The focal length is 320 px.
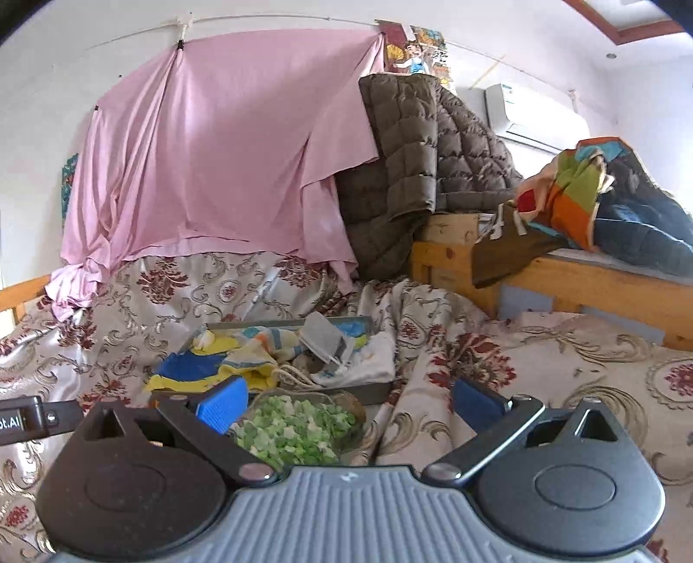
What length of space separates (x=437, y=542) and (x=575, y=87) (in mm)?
2639

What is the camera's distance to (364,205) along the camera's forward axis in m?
0.849

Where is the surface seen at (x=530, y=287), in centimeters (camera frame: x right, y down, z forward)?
(27.3, -2.0, 43.4)

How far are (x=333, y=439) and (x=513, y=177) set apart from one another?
2.747 ft

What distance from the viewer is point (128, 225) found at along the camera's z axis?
89.0cm

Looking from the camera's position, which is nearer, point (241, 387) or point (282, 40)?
point (241, 387)

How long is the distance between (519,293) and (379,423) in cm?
31.7

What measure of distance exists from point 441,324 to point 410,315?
0.321 feet

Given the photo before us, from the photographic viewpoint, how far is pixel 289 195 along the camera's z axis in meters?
1.063

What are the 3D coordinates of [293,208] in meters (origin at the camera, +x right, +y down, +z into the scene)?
(-0.194, -0.314, 1.054)

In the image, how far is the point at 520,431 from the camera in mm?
68

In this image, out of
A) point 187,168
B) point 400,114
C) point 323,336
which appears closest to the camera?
point 323,336

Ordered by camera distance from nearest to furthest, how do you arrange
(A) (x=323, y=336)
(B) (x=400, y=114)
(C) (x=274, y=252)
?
(A) (x=323, y=336) → (B) (x=400, y=114) → (C) (x=274, y=252)

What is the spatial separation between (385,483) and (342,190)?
0.878m

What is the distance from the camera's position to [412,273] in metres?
0.803

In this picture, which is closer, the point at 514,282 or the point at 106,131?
the point at 514,282

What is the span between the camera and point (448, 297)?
0.520m

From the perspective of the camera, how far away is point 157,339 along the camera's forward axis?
55.9 centimetres

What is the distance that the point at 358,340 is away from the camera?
57.8cm

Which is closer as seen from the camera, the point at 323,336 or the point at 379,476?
the point at 379,476

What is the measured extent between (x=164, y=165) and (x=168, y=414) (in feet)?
3.820

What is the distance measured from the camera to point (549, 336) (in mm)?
316

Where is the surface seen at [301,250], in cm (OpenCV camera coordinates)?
(-14.4, -14.8, 93.5)
